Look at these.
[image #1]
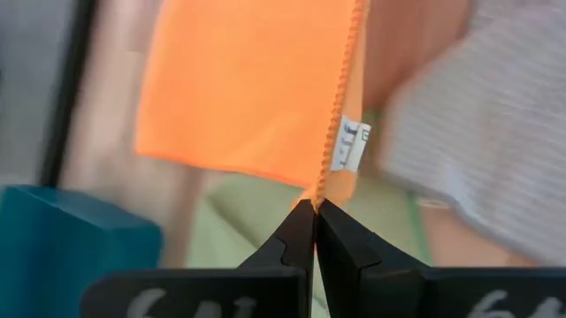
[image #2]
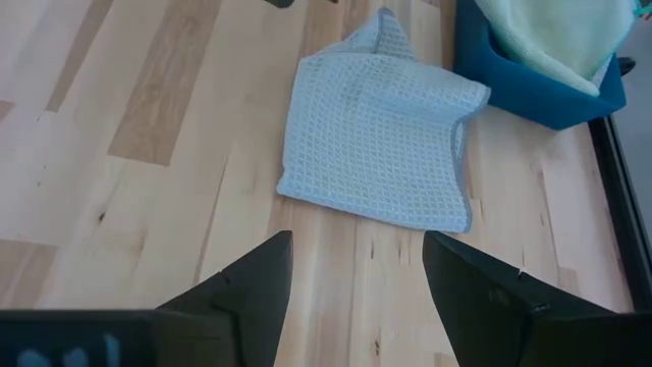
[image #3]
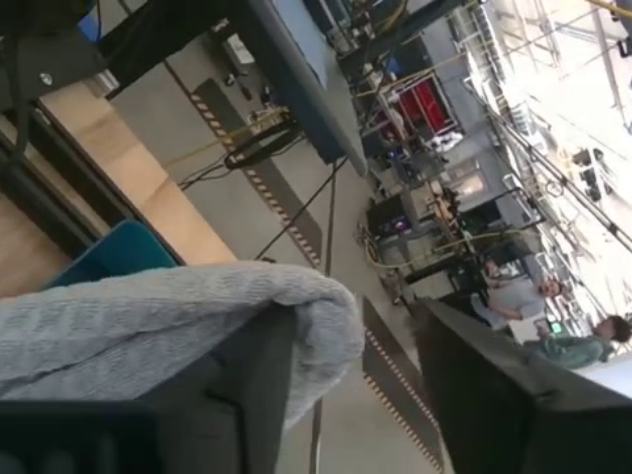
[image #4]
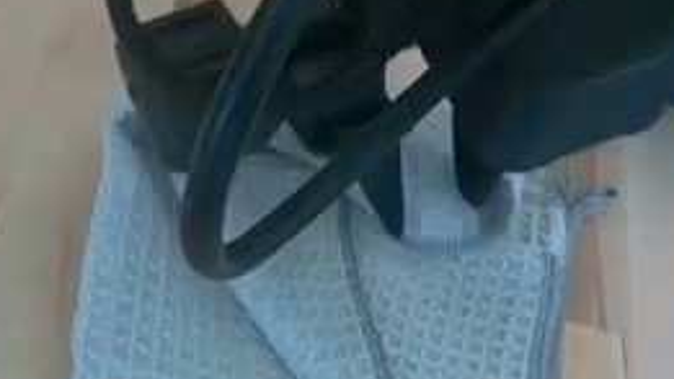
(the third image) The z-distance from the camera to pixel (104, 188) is 354 millimeters.
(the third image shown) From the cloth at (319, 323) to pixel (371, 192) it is 5674 millimeters.
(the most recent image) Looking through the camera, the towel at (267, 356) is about 290 millimeters away.
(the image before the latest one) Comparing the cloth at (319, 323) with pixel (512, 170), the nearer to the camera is the cloth at (319, 323).
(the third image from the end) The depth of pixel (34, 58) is 267 millimeters.
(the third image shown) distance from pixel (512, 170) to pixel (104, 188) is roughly 4953 millimeters
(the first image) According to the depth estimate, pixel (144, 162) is 320 millimeters from the camera.
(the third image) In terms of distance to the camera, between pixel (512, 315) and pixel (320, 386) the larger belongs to pixel (512, 315).
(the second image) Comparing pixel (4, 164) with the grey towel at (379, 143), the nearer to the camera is pixel (4, 164).
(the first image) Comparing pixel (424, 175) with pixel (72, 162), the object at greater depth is pixel (72, 162).
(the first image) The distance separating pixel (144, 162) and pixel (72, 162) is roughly 125 millimeters.
